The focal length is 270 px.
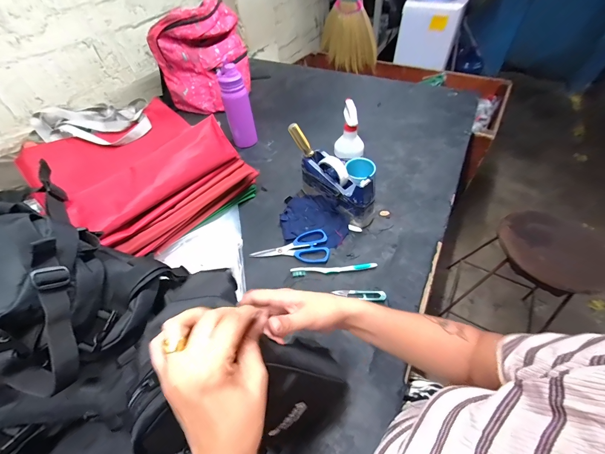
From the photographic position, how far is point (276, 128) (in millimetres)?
934

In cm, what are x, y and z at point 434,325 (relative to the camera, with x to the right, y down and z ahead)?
(17.3, 12.9, 34.9)

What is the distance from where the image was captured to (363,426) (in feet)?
1.305

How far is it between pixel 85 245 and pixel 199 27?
2.619 feet

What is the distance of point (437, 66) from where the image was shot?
68.01 inches

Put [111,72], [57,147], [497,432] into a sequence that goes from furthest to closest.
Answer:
[111,72], [57,147], [497,432]

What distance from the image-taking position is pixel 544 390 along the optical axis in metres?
0.202

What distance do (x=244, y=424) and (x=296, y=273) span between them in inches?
15.00

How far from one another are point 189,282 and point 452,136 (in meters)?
0.902

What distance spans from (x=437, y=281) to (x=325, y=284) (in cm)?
113.9

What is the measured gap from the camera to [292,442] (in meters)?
0.391

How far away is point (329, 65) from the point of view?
1842 millimetres

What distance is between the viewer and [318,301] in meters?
0.316

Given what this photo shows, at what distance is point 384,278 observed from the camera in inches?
21.63

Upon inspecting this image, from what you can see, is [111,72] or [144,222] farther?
[111,72]

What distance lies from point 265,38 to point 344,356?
1.675m

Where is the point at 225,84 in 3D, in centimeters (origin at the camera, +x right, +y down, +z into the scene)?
(-21.6, -39.7, 74.5)

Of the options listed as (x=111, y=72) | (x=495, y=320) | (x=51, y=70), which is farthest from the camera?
(x=495, y=320)

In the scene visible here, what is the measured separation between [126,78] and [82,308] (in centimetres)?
105.9

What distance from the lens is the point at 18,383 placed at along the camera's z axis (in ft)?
0.972

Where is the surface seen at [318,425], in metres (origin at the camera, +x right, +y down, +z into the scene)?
(0.024, 0.301, 0.405)

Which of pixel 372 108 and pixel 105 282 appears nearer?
pixel 105 282

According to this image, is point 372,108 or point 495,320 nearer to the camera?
point 372,108
